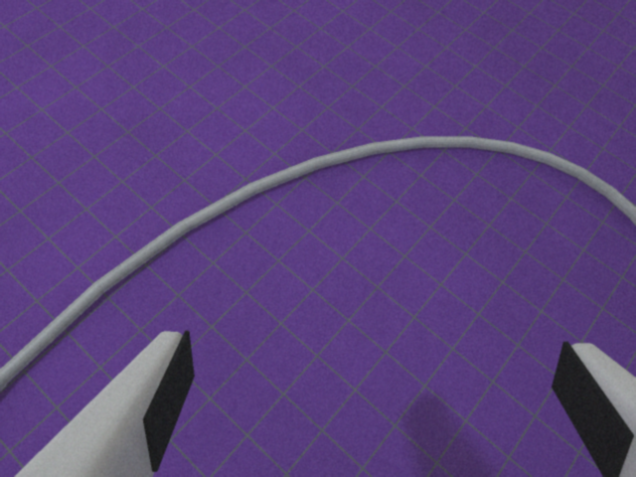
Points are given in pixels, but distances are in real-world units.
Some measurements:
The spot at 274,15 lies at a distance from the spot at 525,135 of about 16 centimeters.
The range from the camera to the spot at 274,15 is 30 centimeters.
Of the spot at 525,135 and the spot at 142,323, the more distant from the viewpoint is the spot at 525,135.
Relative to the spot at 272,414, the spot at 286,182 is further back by 5 centimeters.
